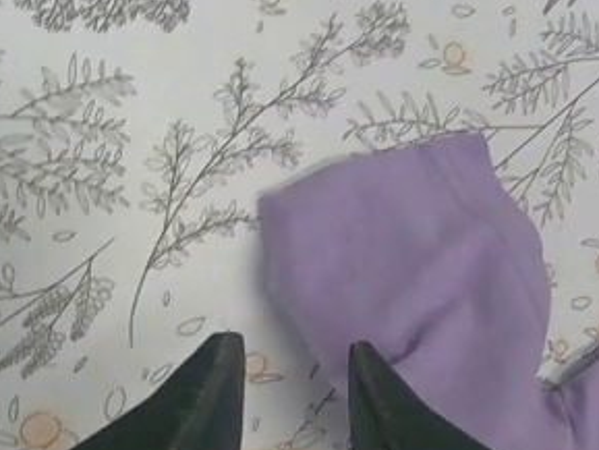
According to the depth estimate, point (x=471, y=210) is 26.7 centimeters from the camera.
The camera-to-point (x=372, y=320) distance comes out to 25.0 centimeters.
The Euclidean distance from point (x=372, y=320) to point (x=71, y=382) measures 9.1 centimeters.
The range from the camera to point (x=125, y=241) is 22.8 centimeters.
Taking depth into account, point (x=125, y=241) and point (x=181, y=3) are 6.8 centimeters apart.
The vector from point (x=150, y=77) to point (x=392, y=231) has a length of 8.8 centimeters.
